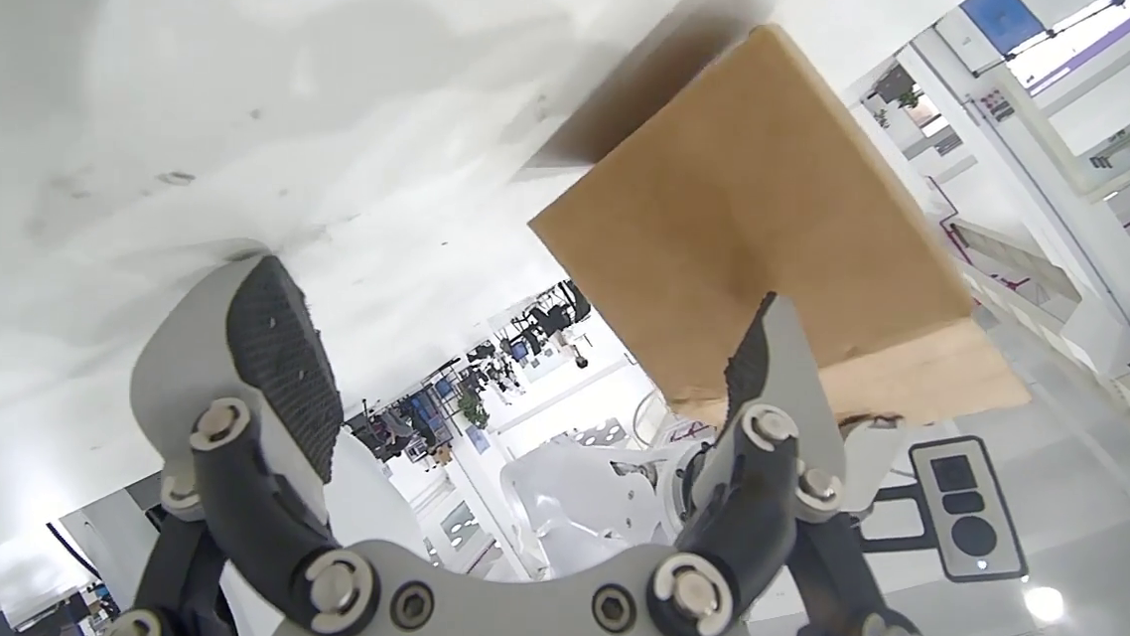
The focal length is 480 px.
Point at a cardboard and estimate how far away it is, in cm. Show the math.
Pixel: (753, 185)
Opposite edges: (664, 393), (911, 199)
Apparent size = √((911 − 664)² + (393 − 199)²) = 314 px
Actual size ≈ 8.3 cm
Depth = focal length × actual size ÷ apparent size = 480 × 8.3 ÷ 314 = 12.7 cm
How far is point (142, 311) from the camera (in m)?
0.089
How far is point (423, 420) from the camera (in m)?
5.951
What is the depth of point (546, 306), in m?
5.769
